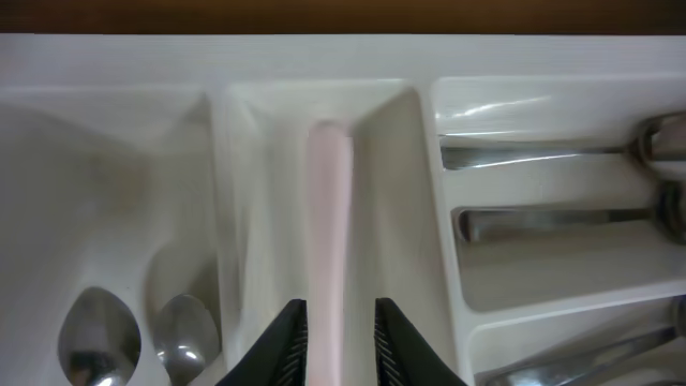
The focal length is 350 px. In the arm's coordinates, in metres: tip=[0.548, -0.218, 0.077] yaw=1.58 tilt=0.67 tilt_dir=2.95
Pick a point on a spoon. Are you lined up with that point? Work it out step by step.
Spoon: pixel (184, 337)
Going straight down, the gripper lands at: (317, 293)
Error right in the picture ≈ -0.058 m
Error up in the picture ≈ -0.017 m
Picture right, in the arm's axes = (cos(yaw), sin(yaw)) = (cos(1.58), sin(1.58)) = (-0.009, 1.000)
Picture up, in the arm's axes = (-sin(yaw), cos(yaw)) = (-1.000, -0.009)
Move = error right × picture right + error up × picture up = -0.058 × (-0.009, 1.000) + (-0.017) × (-1.000, -0.009) = (0.018, -0.058) m
Target = tip + move = (0.548, -0.218) + (0.018, -0.058) = (0.566, -0.276) m
Distance to move = √(0.018² + (-0.058)²) = 0.061 m
Lined up (within 0.02 m)? 0.061 ≥ 0.02, so no
